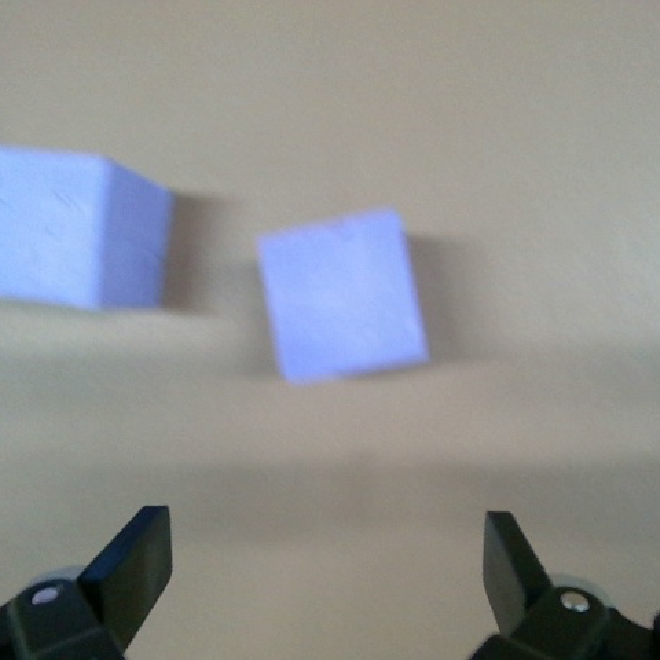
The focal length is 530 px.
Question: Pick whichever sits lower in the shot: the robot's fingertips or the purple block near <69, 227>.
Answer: the robot's fingertips

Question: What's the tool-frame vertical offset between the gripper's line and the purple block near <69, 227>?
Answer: 10.2 cm up

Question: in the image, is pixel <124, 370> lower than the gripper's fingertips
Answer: nope

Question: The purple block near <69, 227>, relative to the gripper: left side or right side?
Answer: left

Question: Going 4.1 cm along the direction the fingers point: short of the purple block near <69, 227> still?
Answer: yep

